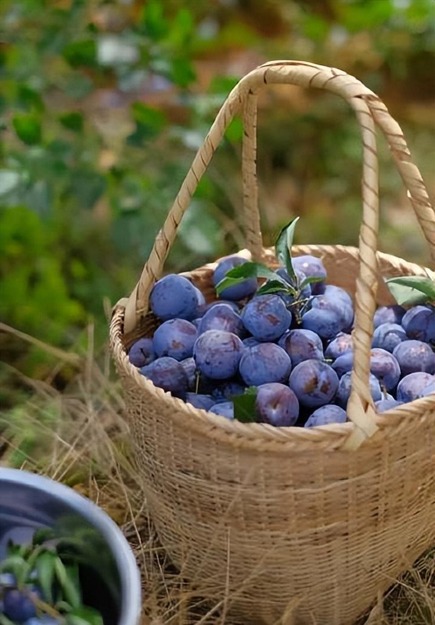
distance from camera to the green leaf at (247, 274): 39.5 inches.
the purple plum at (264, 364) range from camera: 37.5 inches.
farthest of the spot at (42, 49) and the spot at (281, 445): The spot at (42, 49).
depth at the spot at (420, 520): 39.0 inches.
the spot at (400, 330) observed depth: 40.8 inches.
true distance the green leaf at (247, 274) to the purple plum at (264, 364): 3.5 inches.
